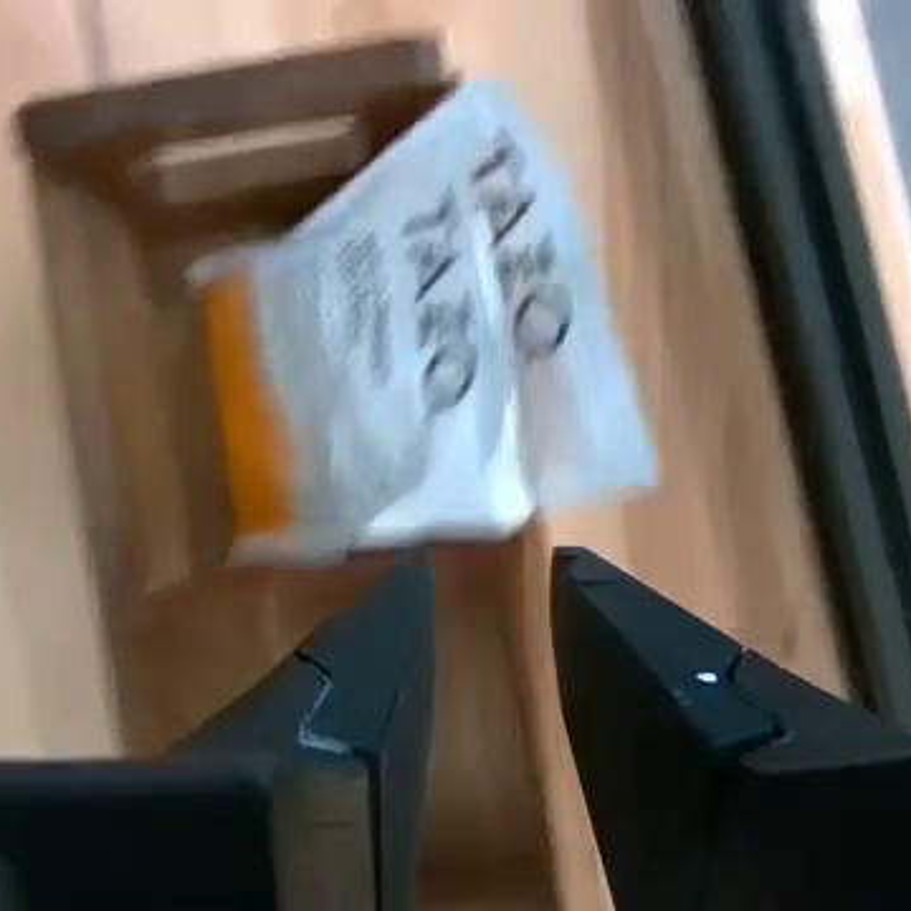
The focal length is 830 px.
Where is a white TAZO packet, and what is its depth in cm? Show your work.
Pixel: (444, 378)
Edge pixels: (346, 188), (456, 538)
Apparent size = √((456 - 346)² + (538 - 188)²) = 367 px
Physical size ≈ 6.3 cm
Depth = focal length × physical size / apparent size = 830 × 6.3 / 367 = 14.2 cm
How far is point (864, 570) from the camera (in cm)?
17.8
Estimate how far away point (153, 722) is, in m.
0.169
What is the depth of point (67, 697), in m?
0.189
